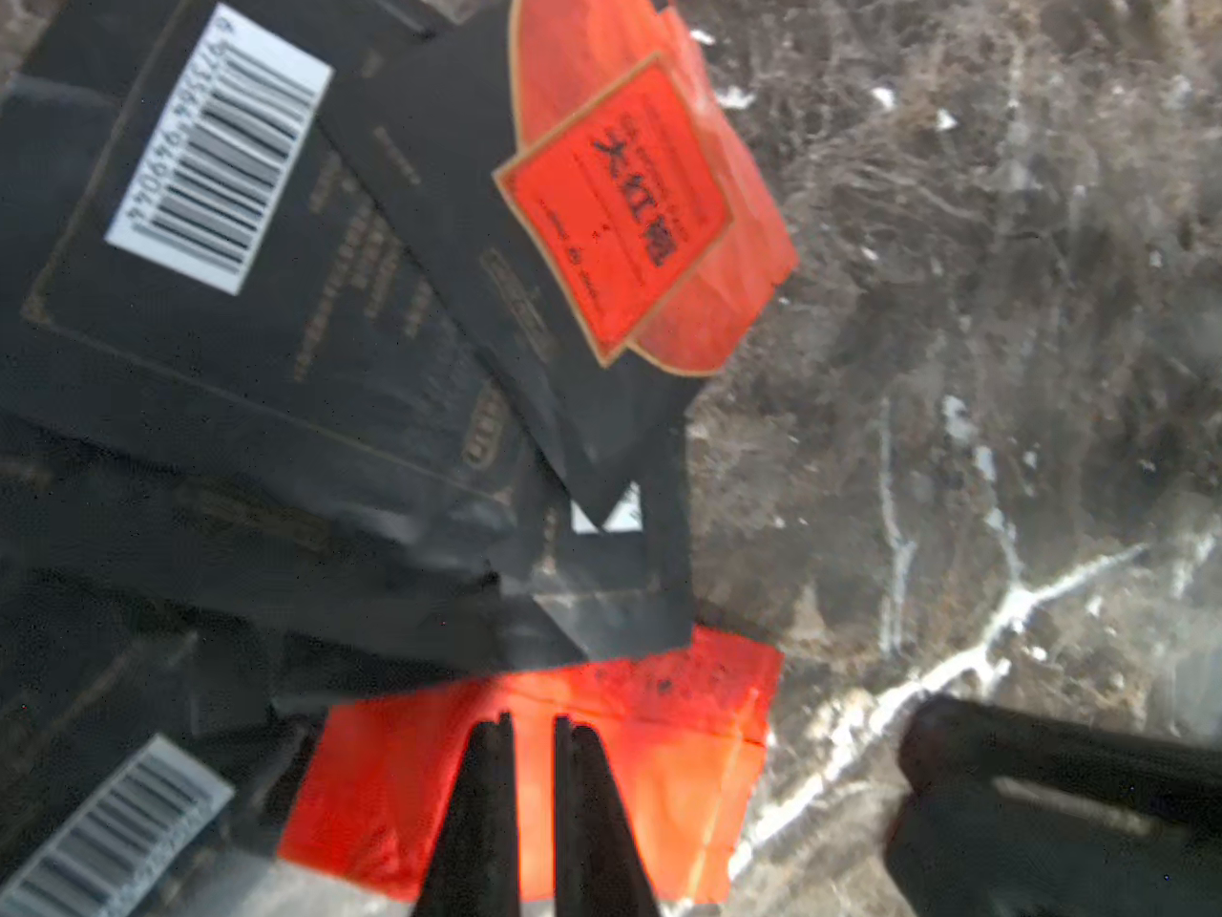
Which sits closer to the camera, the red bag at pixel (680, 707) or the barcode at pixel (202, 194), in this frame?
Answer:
barcode
